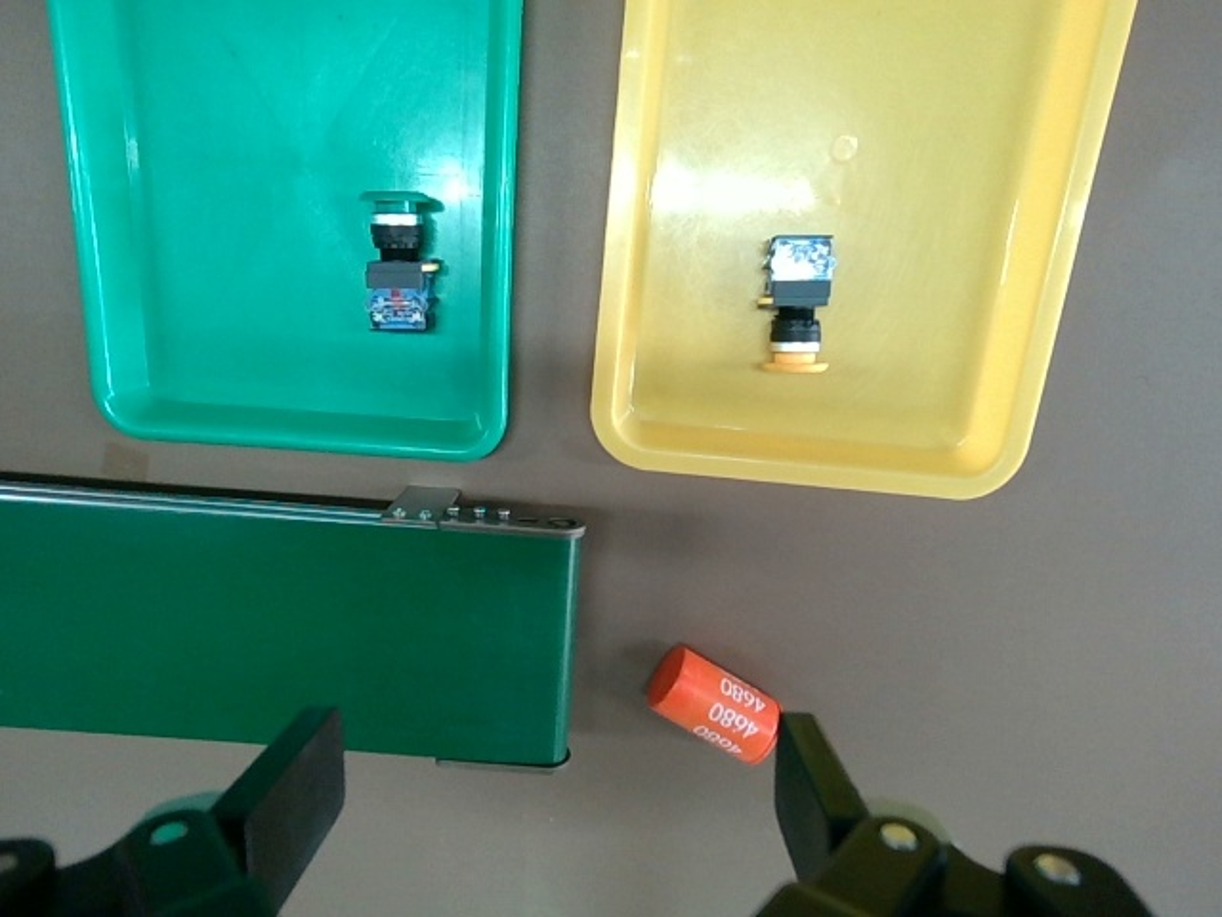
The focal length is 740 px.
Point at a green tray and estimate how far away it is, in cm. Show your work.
Position in the image: (231, 125)
Endpoints: (77, 230), (510, 230)
Size in pixels = 510 - 77 = 433 px
Real size: about 24.9 cm
Distance = focal length * real size / size in pixels = 740 * 24.9 / 433 = 42.6 cm
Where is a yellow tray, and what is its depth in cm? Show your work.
Position in the image: (923, 132)
Endpoints: (610, 211), (1074, 252)
Size in pixels = sqrt((1074 - 610)^2 + (252 - 211)^2) = 466 px
Real size: about 26.4 cm
Distance = focal length * real size / size in pixels = 740 * 26.4 / 466 = 41.9 cm
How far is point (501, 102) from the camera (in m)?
0.405
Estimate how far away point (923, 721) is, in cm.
52.1
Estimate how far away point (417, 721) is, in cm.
44.9
